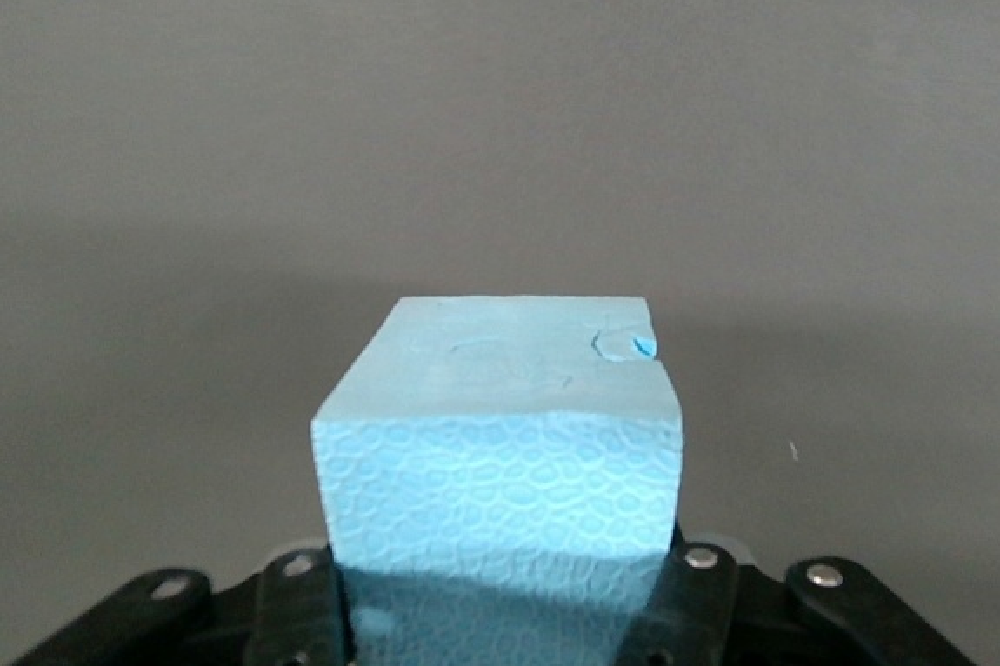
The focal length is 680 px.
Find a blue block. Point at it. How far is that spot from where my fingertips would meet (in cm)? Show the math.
Where the fingertips would meet: at (519, 530), depth ≈ 16.4 cm
Blue block: at (496, 442), depth ≈ 10.6 cm
Ahead = object depth − fingertip depth = 10.6 − 16.4 = -5.8 cm
Right of the fingertips ≈ 0.0 cm
Down from the fingertips ≈ -3.6 cm
Straight-line distance = √(ahead² + right² + down²) = √((-5.8)² + 0.0² + (-3.6)²) = 6.8 cm
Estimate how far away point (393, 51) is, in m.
0.29
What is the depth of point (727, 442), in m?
0.32
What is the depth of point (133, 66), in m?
0.29
